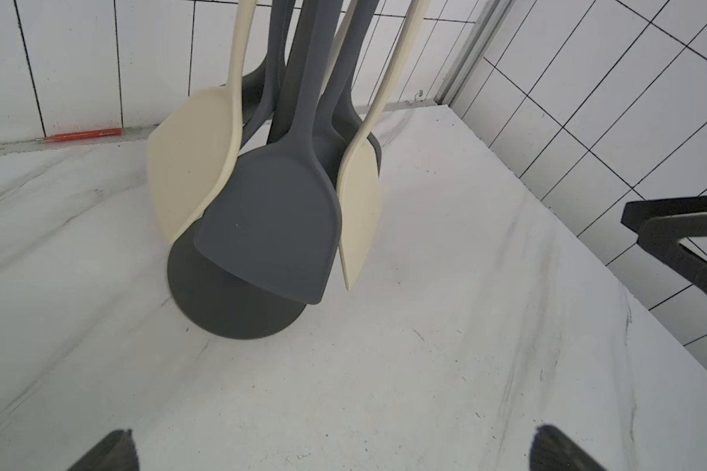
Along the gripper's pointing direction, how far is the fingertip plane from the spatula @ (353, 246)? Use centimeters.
Around 19.1 cm forward.
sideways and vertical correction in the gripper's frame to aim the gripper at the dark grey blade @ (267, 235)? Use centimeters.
Shift 3.7 cm left and 3.9 cm down.
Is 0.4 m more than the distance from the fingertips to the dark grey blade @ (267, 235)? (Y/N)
Y
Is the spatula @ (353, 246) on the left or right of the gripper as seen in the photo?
Right!
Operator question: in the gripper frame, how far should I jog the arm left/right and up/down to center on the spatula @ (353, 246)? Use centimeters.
Go 2.2 cm right and 6.0 cm down.
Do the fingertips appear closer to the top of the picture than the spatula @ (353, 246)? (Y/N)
N.
